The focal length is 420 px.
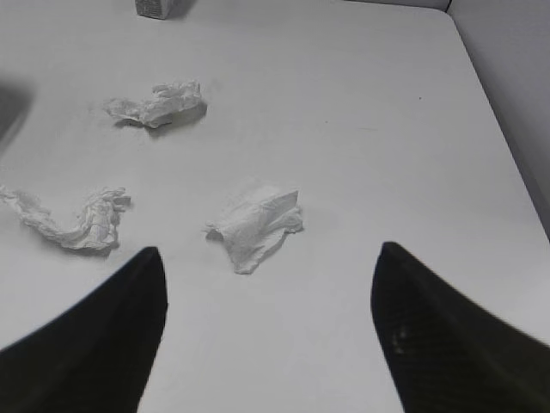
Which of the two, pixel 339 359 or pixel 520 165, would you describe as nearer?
pixel 339 359

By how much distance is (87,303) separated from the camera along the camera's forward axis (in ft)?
0.287

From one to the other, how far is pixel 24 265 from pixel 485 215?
402 mm

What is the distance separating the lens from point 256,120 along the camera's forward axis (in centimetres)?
46.9

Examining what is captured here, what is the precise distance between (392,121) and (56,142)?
1.178ft

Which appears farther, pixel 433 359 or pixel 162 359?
pixel 162 359

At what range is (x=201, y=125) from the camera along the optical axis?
0.459 metres

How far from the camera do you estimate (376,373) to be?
0.983 ft

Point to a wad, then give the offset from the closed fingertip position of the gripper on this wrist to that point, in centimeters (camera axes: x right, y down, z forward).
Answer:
(256, 221), offset (-1.6, 0.1, 24.1)

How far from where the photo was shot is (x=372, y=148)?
0.450 m

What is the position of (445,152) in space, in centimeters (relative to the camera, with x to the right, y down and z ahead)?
(17.9, -4.1, 45.1)

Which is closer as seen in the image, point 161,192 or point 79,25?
point 161,192

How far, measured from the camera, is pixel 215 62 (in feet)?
1.766

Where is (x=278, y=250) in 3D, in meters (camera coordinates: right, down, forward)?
(0.002, 0.051, 0.359)

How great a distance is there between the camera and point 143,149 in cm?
43.0

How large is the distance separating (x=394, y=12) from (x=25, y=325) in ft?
2.004

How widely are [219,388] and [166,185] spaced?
191 millimetres

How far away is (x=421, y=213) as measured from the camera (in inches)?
15.60
